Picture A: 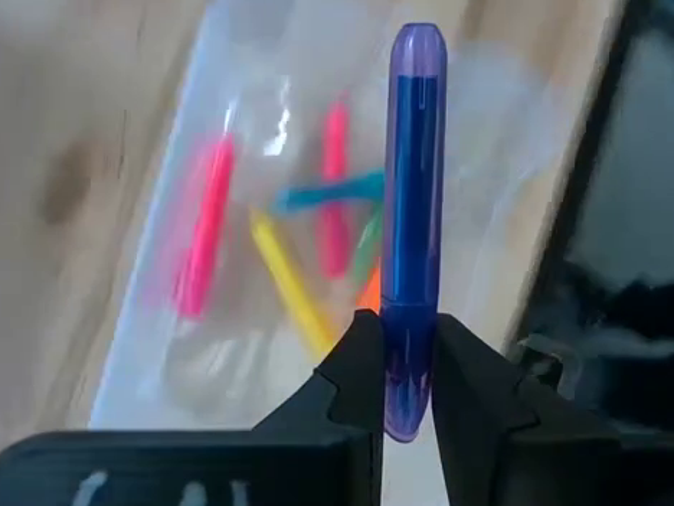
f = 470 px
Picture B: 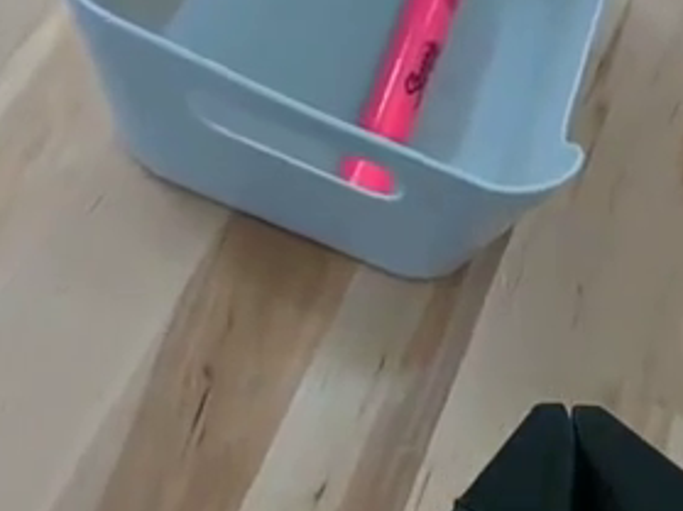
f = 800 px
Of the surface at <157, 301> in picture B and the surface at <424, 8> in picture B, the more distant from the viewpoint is the surface at <424, 8> in picture B.
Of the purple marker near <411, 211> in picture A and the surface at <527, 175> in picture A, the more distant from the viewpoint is the surface at <527, 175> in picture A.
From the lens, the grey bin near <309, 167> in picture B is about 220 mm away.
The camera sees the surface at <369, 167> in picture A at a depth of 248 mm.
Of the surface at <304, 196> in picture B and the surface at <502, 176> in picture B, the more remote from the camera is the surface at <502, 176> in picture B.
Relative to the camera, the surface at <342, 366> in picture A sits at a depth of 76 mm.
